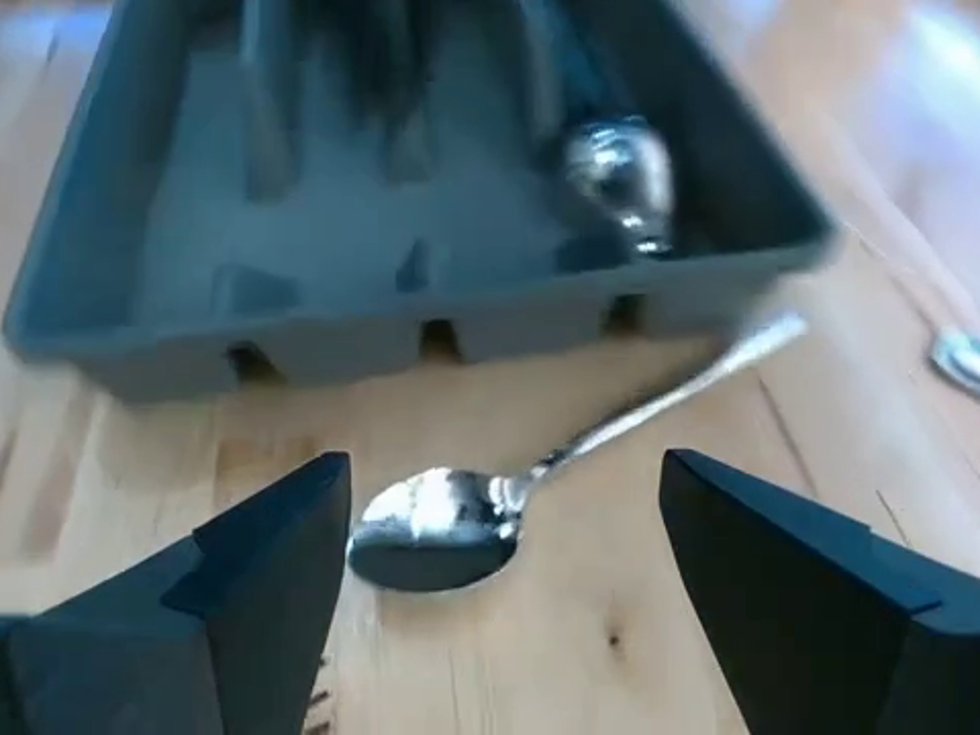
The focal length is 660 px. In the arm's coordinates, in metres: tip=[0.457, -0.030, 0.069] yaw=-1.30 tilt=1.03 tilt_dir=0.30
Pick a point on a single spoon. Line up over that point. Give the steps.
Single spoon: pixel (472, 519)
Spot straight below the gripper: (507, 634)
Offset right in the picture ~ -0.008 m
Offset up in the picture ~ 0.026 m
Picture right, in the arm's axes = (cos(yaw), sin(yaw)) = (cos(-1.30), sin(-1.30)) = (0.267, -0.964)
Picture up, in the arm's axes = (-sin(yaw), cos(yaw)) = (0.964, 0.267)
Move = offset right * picture right + offset up * picture up = -0.008 * (0.267, -0.964) + 0.026 * (0.964, 0.267) = (0.023, 0.015) m
Goal = tip + move = (0.457, -0.030) + (0.023, 0.015) = (0.480, -0.015) m
Length of the move = sqrt(0.023**2 + 0.015**2) = 0.027 m
Lined up to begin with (within 0.02 m)? 0.027 >= 0.02, so no
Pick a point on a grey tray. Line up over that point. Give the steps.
Grey tray: pixel (166, 335)
Spot straight below the gripper: (507, 634)
Offset right in the picture ~ -0.090 m
Offset up in the picture ~ 0.065 m
Picture right, in the arm's axes = (cos(yaw), sin(yaw)) = (cos(-1.30), sin(-1.30)) = (0.267, -0.964)
Picture up, in the arm's axes = (-sin(yaw), cos(yaw)) = (0.964, 0.267)
Move = offset right * picture right + offset up * picture up = -0.090 * (0.267, -0.964) + 0.065 * (0.964, 0.267) = (0.039, 0.104) m
Goal = tip + move = (0.457, -0.030) + (0.039, 0.104) = (0.496, 0.074) m
Length of the move = sqrt(0.039**2 + 0.104**2) = 0.111 m
Lined up to begin with (within 0.02 m)? 0.111 >= 0.02, so no
